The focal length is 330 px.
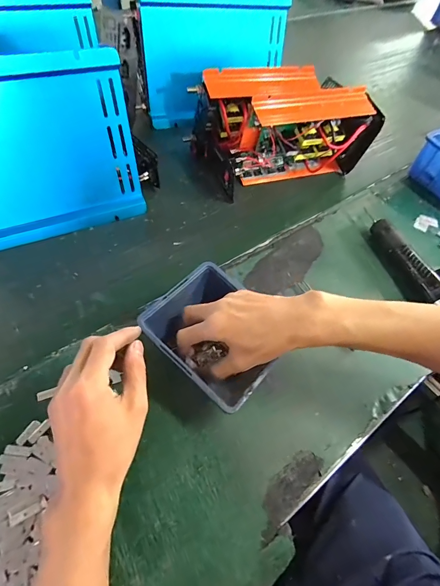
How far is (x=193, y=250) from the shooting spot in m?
0.515

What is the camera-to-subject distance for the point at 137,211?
545 mm

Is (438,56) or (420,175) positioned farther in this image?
(438,56)

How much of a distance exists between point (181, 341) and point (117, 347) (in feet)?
0.249

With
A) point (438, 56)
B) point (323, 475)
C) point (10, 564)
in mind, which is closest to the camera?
point (10, 564)

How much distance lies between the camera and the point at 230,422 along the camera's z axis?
14.19 inches

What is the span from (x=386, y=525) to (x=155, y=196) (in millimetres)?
619

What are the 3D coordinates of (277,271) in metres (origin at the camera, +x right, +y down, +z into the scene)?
(0.085, -0.032, 0.494)

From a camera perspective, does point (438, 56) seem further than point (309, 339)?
Yes

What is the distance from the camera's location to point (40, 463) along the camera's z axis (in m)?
0.319

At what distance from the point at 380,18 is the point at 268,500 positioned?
1.954 metres

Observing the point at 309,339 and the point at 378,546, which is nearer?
the point at 309,339

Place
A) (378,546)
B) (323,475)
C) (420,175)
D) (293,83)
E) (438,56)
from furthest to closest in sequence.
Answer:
(438,56)
(420,175)
(293,83)
(378,546)
(323,475)

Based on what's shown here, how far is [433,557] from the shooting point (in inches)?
17.69

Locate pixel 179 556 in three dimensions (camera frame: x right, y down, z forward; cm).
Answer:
(-3.6, 23.3, 29.4)

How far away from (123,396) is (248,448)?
0.488 ft

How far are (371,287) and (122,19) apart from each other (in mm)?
605

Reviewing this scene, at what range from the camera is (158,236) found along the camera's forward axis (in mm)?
521

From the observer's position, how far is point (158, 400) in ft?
1.194

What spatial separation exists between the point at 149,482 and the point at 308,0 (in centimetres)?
167.3

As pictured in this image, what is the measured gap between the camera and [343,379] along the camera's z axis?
41.1cm

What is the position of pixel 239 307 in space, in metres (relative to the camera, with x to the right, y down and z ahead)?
(0.020, 0.015, 0.331)

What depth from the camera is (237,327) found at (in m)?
0.326
